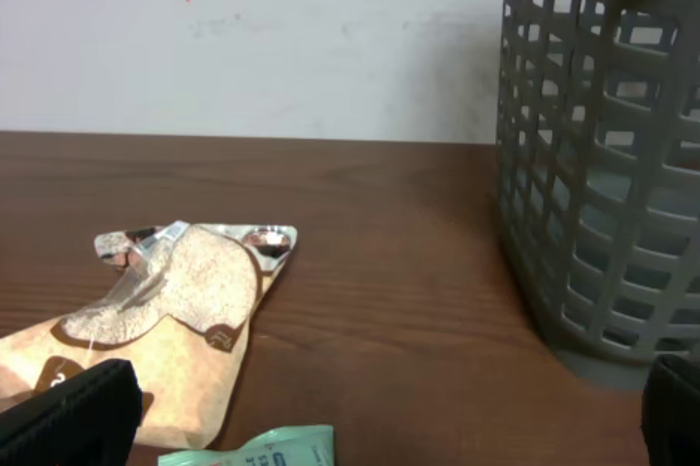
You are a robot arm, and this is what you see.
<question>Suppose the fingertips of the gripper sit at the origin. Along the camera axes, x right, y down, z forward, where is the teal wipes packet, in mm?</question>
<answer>-37, 79, 131</answer>
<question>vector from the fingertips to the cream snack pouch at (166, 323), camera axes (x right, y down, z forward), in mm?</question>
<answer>-128, 34, 214</answer>
